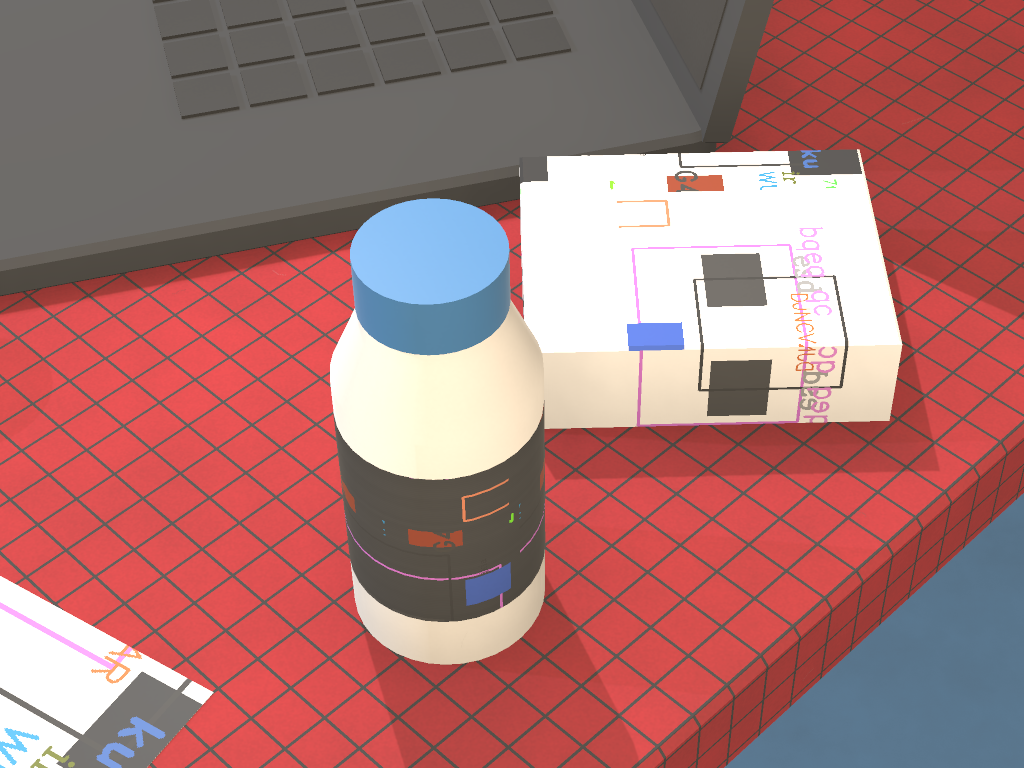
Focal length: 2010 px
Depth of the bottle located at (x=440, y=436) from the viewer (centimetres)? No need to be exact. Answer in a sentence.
From where the picture was taken, the bottle located at (x=440, y=436) is about 38 centimetres away.
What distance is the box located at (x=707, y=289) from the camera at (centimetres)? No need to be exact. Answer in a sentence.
Looking through the camera, the box located at (x=707, y=289) is about 48 centimetres away.
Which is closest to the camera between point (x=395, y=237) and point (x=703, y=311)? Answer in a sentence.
Between point (x=395, y=237) and point (x=703, y=311), the one closer to the camera is point (x=395, y=237).
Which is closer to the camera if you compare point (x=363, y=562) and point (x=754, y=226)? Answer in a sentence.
Comparing point (x=363, y=562) and point (x=754, y=226), the smaller distance from the camera belongs to point (x=363, y=562).
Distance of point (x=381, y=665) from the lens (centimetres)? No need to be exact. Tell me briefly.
The camera depth at point (x=381, y=665) is 44 centimetres.
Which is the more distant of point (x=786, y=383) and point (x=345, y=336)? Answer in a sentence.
Comparing point (x=786, y=383) with point (x=345, y=336), the object at greater depth is point (x=786, y=383).
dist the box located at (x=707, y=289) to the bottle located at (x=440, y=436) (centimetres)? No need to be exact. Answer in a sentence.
The segment joining the box located at (x=707, y=289) and the bottle located at (x=440, y=436) has a length of 12 centimetres.
